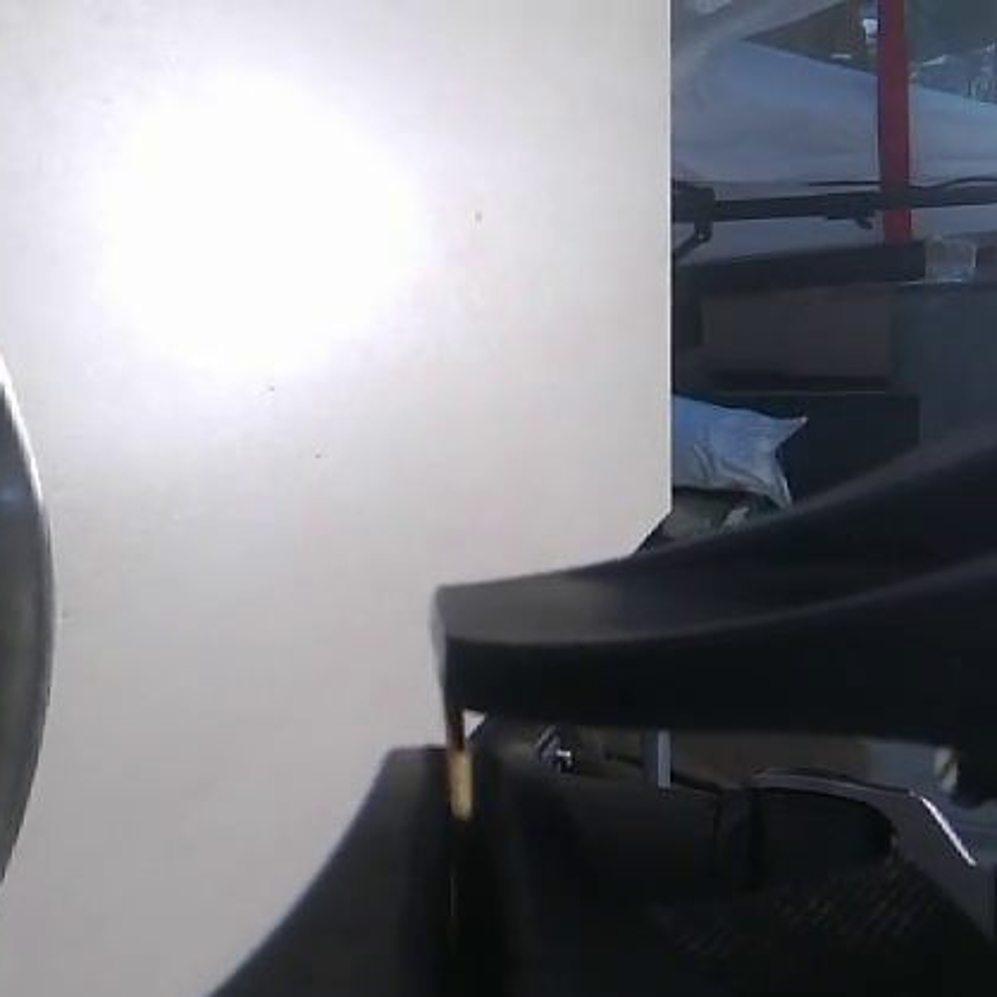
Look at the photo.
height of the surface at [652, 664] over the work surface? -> 0.167 meters.
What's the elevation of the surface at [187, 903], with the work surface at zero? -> 0.000 meters.
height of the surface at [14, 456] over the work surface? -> 0.015 meters.
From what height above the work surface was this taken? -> 0.192 meters.
